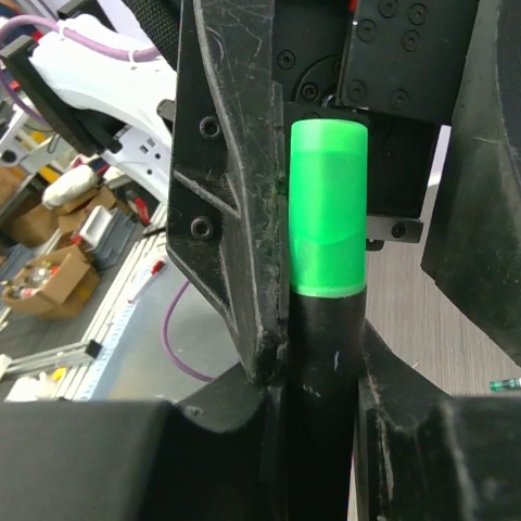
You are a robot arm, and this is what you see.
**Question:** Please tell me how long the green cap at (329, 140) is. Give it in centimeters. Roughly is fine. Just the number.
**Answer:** 3

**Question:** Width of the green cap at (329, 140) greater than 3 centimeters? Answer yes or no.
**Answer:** No

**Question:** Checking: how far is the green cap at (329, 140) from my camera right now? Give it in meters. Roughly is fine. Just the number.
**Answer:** 0.09

